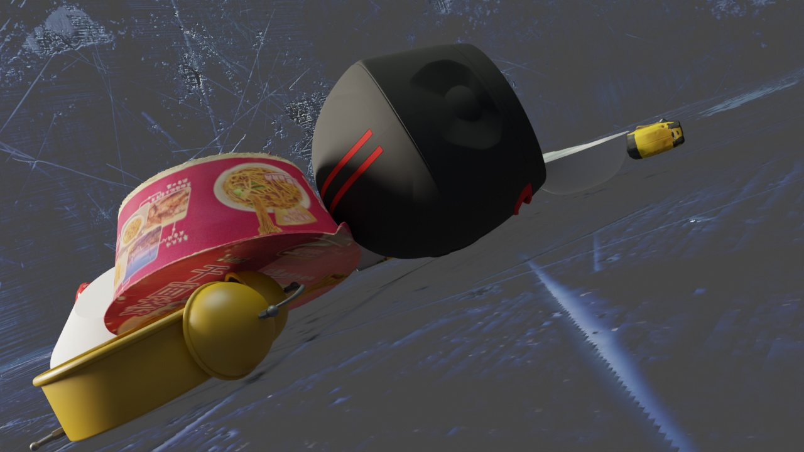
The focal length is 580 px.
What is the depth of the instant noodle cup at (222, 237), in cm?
42.1
